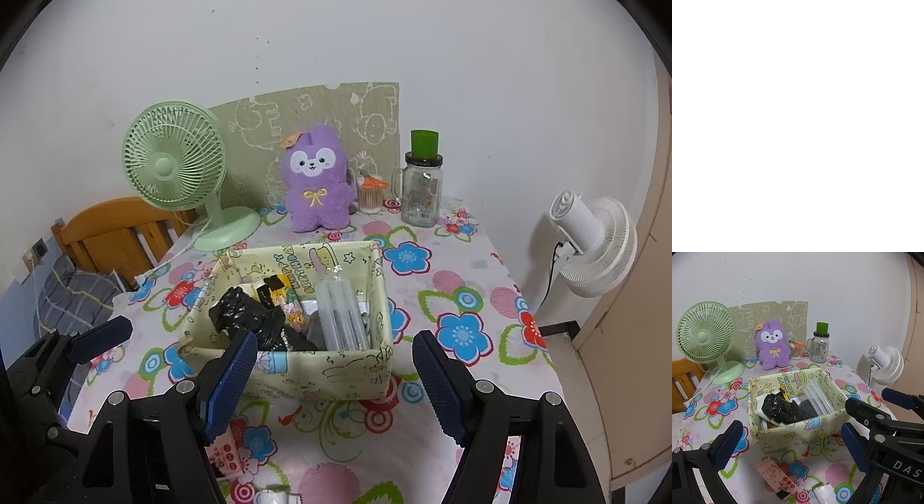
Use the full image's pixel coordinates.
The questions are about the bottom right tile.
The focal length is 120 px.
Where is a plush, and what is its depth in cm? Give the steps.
Position in the image: (773, 345)
Edges: (757, 348), (787, 341)
Size in pixels = sqrt((787 - 757)^2 + (348 - 341)^2) = 31 px
Physical size: about 12.9 cm
Distance from the camera = focal length * physical size / size in pixels = 120 * 12.9 / 31 = 49.9 cm
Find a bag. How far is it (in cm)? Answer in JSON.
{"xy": [784, 409], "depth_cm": 21.4}
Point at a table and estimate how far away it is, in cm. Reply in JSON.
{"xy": [716, 422], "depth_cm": 28.4}
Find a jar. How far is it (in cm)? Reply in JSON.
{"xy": [819, 347], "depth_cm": 49.2}
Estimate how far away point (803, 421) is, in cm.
18.5
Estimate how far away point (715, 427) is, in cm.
27.1
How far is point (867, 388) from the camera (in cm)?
40.3
